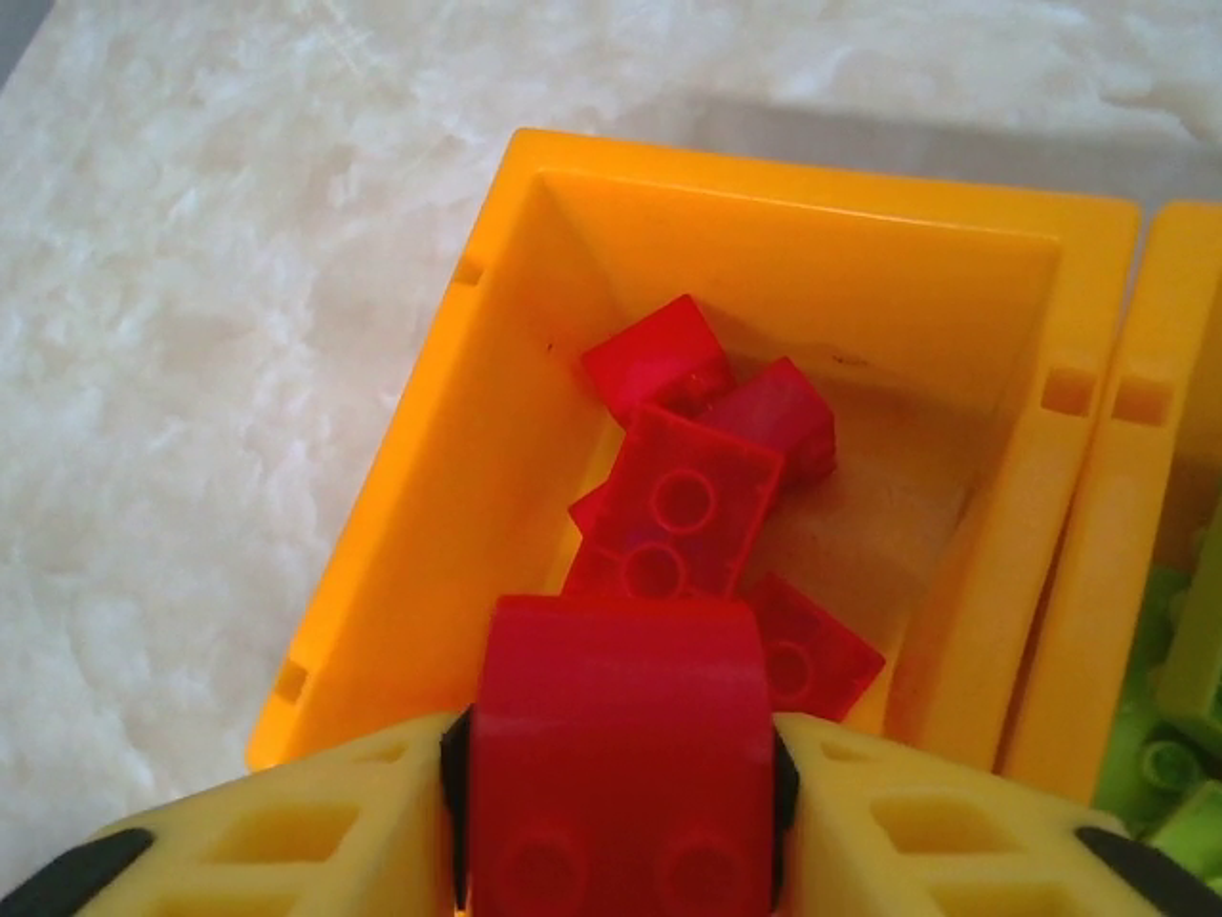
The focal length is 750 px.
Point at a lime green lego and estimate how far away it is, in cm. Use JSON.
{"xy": [1190, 702], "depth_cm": 13.2}
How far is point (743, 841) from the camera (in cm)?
7.5
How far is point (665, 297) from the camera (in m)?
0.191
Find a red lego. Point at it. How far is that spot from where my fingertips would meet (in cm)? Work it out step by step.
Where the fingertips would meet: pixel (616, 750), depth: about 9.3 cm
Red lego: pixel (621, 726), depth: about 7.6 cm
Ahead = object depth - fingertip depth = 7.6 - 9.3 = -1.7 cm
Right of the fingertips: about 0.0 cm
Down from the fingertips: about -0.9 cm
Distance = sqrt(ahead^2 + right^2 + down^2) = sqrt((-1.7)^2 + 0.0^2 + (-0.9)^2) = 1.9 cm
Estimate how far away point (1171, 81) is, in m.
0.201
